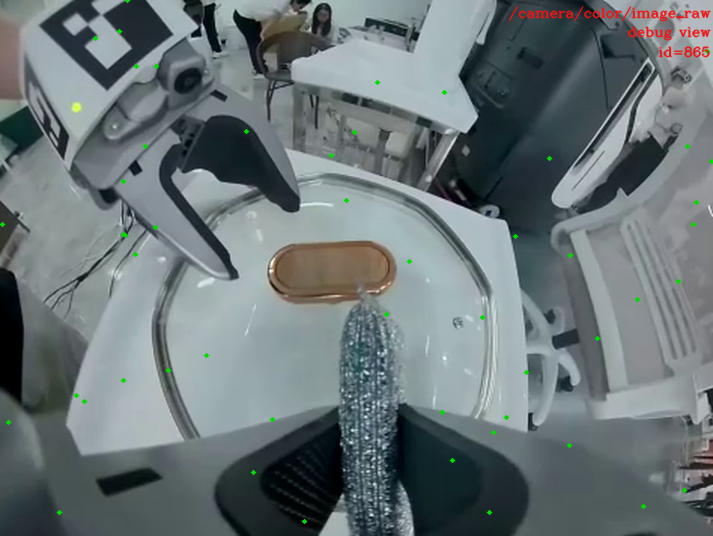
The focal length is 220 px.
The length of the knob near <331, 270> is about 8 centimetres.
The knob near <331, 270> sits 13 centimetres from the camera.
